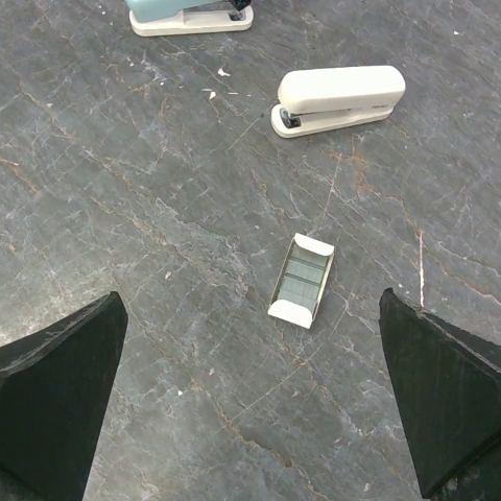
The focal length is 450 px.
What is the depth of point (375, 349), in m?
0.316
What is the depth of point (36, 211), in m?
0.321
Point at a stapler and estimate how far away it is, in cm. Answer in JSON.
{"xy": [333, 98], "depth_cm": 33.2}
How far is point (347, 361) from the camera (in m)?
0.311
